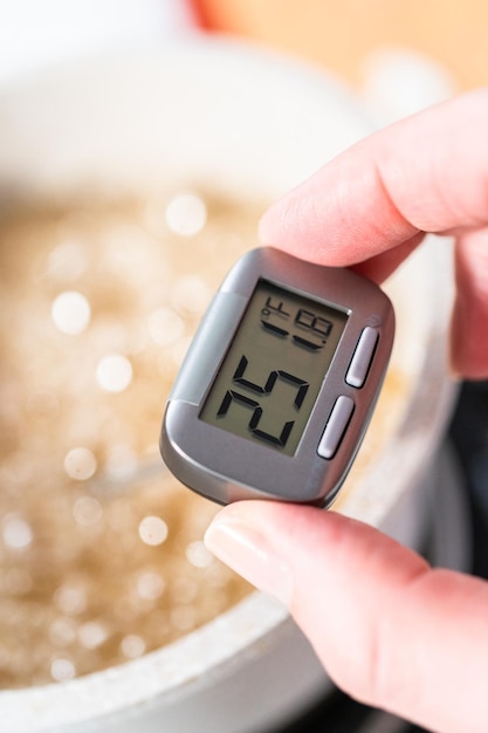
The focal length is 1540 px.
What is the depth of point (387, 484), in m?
0.251
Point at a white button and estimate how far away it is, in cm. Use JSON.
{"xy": [336, 426], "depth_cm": 23.2}
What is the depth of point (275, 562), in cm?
22.5
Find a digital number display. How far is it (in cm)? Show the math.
Position in the image: (274, 367)
Edge pixels: (244, 437), (304, 299)
Size in the image = sqrt((304 - 244)**2 + (437 - 299)**2) = 150 px
Physical size ~ 2.4 cm
Depth = focal length * physical size / size in the image = 1540 * 2.4 / 150 = 24.6 cm
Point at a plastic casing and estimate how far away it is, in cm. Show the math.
Position in the image: (249, 458)
Edge pixels: (214, 500), (341, 268)
Size in the image = sqrt((341 - 214)**2 + (500 - 268)**2) = 264 px
Physical size ~ 4.0 cm
Depth = focal length * physical size / size in the image = 1540 * 4.0 / 264 = 23.3 cm
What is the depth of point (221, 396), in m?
0.234
